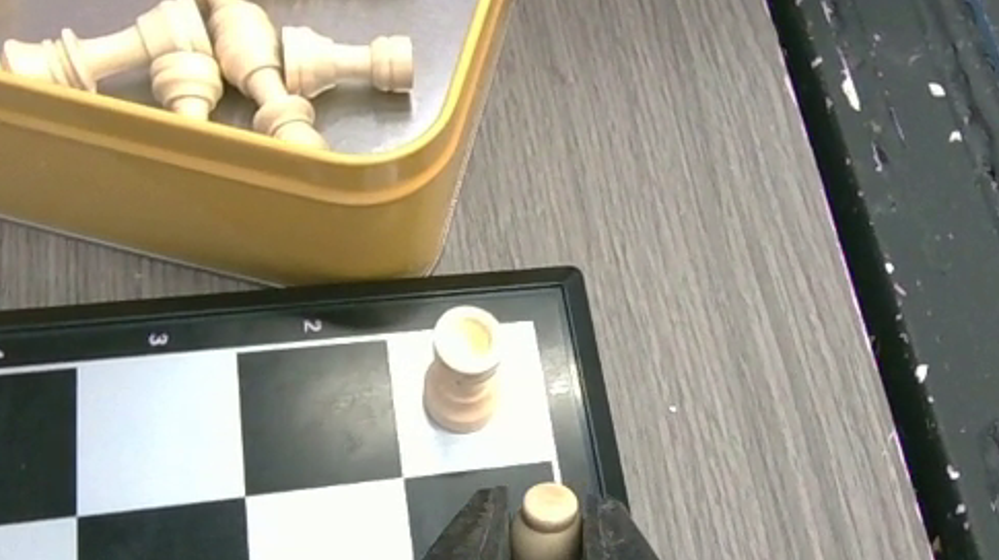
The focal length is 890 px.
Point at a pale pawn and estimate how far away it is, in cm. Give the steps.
Location: (324, 62)
Opposite edges: (283, 62), (410, 62)
Apparent size = 410 - 283 = 127 px
Real size ~ 3.0 cm
Distance = focal length * real size / apparent size = 890 * 3.0 / 127 = 21.0 cm
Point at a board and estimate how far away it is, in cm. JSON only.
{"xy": [149, 474], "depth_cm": 17.7}
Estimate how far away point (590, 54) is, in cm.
25.2
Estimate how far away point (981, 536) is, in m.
0.221
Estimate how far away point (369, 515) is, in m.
0.182
